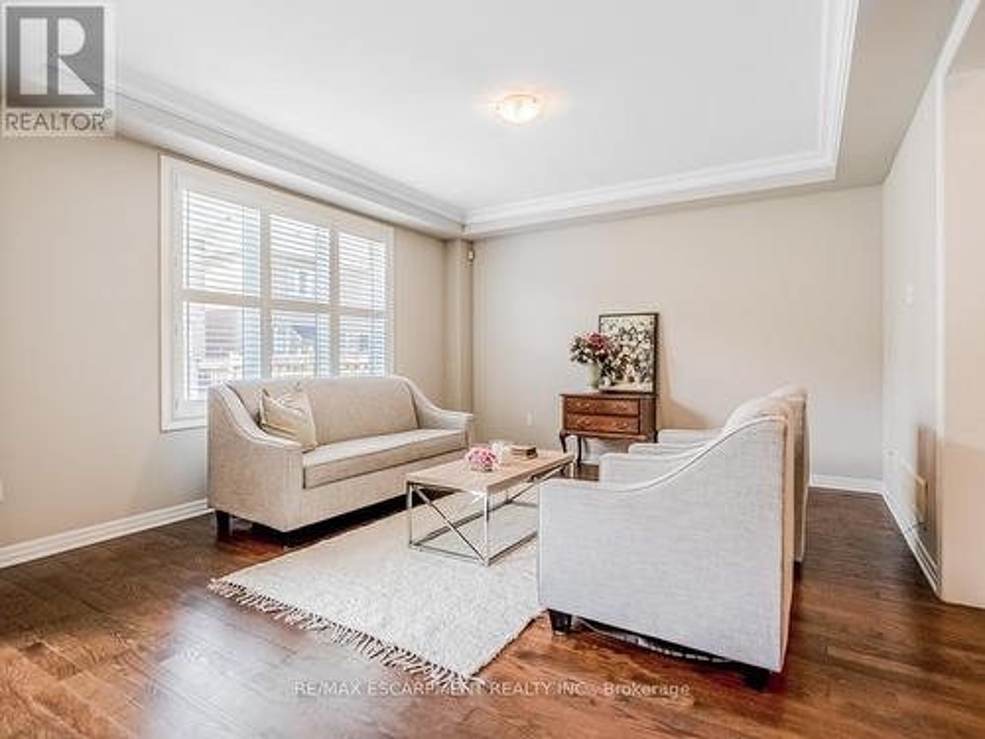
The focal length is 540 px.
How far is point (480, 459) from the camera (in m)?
3.04
